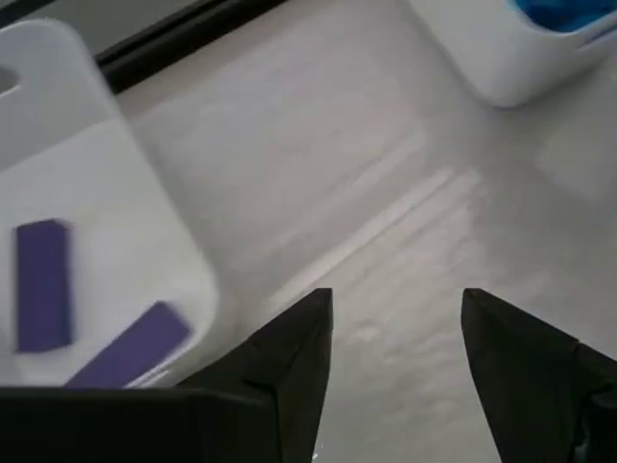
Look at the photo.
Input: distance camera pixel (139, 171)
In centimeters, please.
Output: 29.4 cm
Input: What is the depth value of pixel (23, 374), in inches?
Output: 10.0 in
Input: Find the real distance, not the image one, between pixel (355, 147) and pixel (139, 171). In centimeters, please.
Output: 14.8 cm
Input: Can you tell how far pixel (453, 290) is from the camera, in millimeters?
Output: 256 mm
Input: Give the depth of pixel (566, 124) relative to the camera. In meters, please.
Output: 0.282 m
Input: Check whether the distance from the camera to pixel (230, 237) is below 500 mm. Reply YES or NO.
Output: YES
